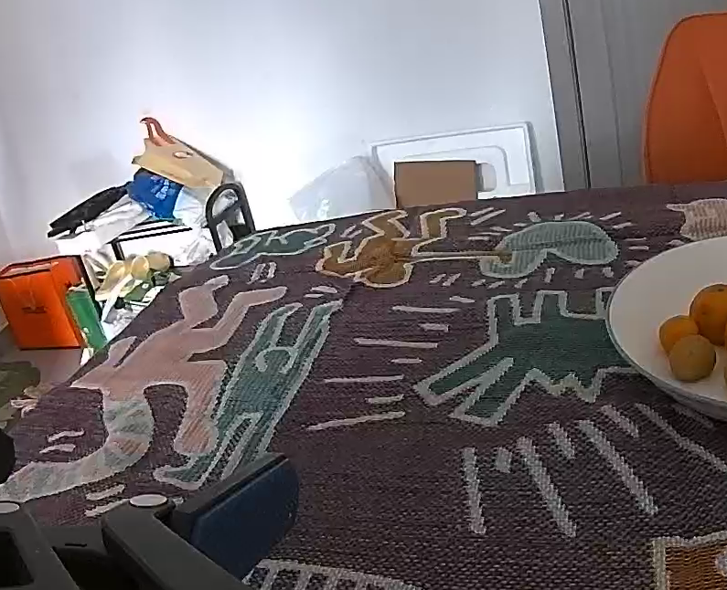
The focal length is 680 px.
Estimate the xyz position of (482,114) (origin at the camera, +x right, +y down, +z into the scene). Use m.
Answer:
(0.324, -0.509, 1.857)

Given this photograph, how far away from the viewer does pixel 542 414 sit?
1.216 feet

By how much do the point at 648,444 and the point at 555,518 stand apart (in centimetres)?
6.5

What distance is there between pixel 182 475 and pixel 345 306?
204 millimetres

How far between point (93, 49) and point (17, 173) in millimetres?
682

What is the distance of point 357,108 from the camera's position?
77.30 inches

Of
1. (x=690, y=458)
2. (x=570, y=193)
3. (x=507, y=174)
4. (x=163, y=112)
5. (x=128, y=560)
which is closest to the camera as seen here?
(x=128, y=560)

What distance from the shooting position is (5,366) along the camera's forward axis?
262.1 centimetres

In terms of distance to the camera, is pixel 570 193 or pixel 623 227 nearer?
pixel 623 227

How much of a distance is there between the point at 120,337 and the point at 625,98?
1.54 meters

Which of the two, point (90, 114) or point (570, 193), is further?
point (90, 114)

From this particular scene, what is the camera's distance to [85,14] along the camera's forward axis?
6.855ft

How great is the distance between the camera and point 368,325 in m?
0.52

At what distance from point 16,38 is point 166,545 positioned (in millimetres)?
2691

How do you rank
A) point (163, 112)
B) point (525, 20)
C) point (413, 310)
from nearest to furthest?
1. point (413, 310)
2. point (525, 20)
3. point (163, 112)

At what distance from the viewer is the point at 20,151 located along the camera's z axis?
8.019 ft

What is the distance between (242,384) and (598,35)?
155.4 centimetres

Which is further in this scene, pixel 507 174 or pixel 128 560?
pixel 507 174

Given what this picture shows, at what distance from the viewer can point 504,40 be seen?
68.53 inches

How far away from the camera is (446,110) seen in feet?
6.18

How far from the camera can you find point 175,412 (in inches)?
18.78

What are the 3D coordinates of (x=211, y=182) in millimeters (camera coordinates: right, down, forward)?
(-478, -344, 2069)

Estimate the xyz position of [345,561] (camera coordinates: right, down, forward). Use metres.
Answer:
(-0.013, 0.127, 0.312)
